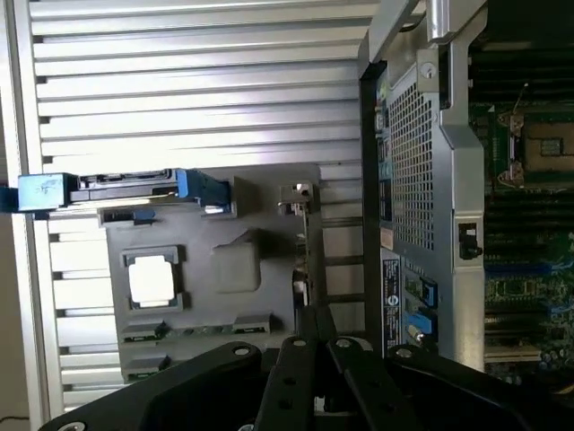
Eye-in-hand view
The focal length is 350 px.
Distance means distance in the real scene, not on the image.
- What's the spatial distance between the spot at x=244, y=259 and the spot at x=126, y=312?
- approximately 20.8 cm
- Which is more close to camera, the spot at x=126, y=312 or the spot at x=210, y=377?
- the spot at x=210, y=377
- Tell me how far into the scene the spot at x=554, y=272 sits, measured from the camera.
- approximately 34.0 cm
